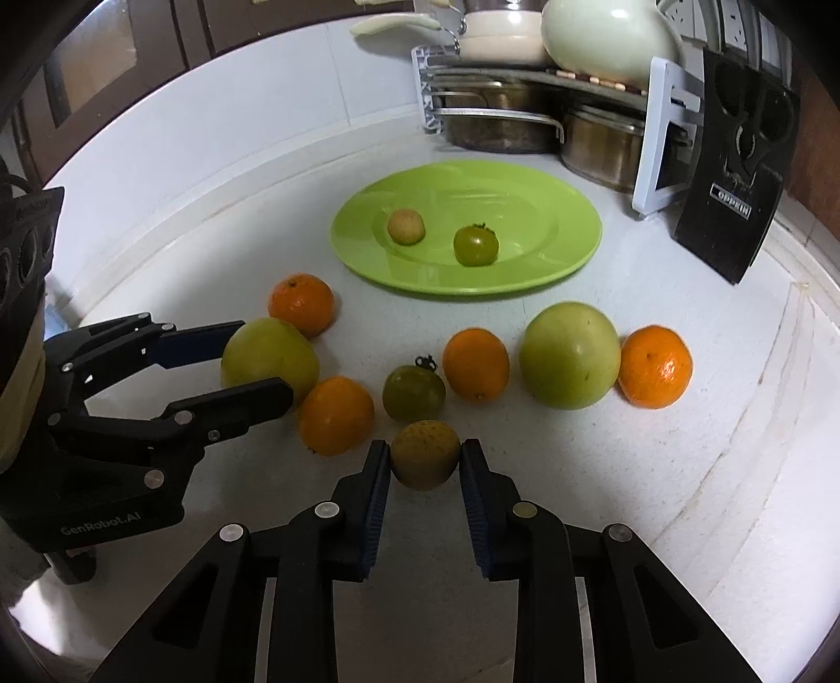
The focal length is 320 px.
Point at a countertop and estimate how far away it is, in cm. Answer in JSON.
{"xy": [604, 473], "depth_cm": 12.6}
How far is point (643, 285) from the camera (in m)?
0.194
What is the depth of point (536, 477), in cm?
13.2
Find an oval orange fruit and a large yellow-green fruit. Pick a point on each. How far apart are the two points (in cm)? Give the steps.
Oval orange fruit: at (475, 364), depth ≈ 14.2 cm
Large yellow-green fruit: at (270, 358), depth ≈ 12.9 cm
Gap across the image ≈ 8.9 cm
Depth gap = 14.2 - 12.9 = 1.3 cm
Straight-line distance = √(gap across the image² + depth gap²) = √(8.9² + 1.3²) = 9.0 cm
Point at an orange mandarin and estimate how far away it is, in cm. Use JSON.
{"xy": [654, 366], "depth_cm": 12.0}
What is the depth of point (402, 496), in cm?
13.5
